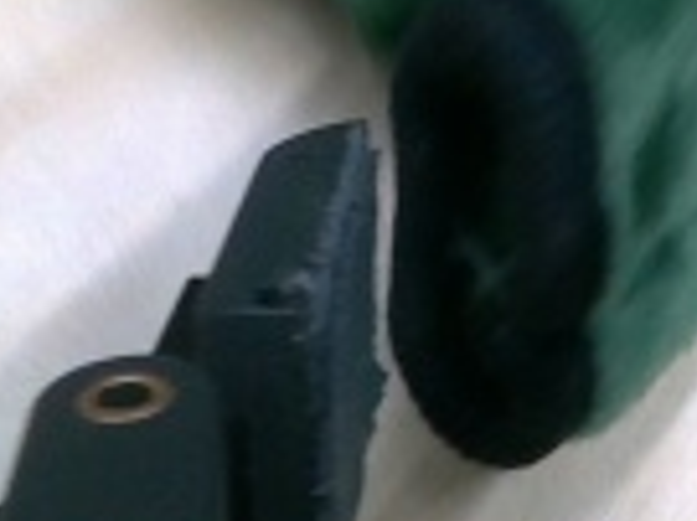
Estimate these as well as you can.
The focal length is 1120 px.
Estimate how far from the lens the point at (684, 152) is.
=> The camera is 0.103 m from the point at (684, 152).
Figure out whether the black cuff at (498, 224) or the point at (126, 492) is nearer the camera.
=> Pretty sure it's the point at (126, 492).
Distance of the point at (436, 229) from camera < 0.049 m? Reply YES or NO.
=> NO
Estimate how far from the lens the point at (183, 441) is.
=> The depth is 0.067 m.
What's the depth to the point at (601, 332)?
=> 0.105 m.
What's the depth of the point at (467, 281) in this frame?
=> Somewhere near 0.105 m.
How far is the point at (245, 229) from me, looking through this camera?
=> Maybe 0.085 m.
